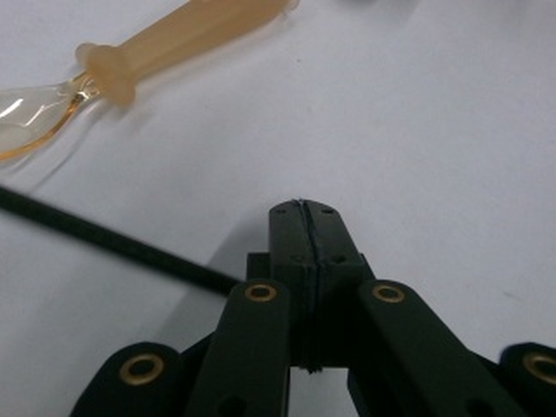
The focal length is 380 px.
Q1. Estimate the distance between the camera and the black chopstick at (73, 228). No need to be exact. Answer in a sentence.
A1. In camera coordinates, the black chopstick at (73, 228) has a depth of 11 cm.

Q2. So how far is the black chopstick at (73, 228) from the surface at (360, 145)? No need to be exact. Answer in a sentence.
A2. A straight line from the black chopstick at (73, 228) to the surface at (360, 145) would be 9 cm long.

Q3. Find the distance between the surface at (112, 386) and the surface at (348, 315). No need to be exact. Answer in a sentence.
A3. In the real scene, the surface at (112, 386) and the surface at (348, 315) are separated by 4 cm, point to point.

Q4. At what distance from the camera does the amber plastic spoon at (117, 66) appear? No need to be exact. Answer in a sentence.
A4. The amber plastic spoon at (117, 66) sits 12 cm from the camera.

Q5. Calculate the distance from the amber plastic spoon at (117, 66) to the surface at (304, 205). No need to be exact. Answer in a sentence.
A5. The segment joining the amber plastic spoon at (117, 66) and the surface at (304, 205) has a length of 7 cm.

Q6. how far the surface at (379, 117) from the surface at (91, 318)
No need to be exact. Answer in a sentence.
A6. The surface at (379, 117) and the surface at (91, 318) sit about 11 cm from each other.

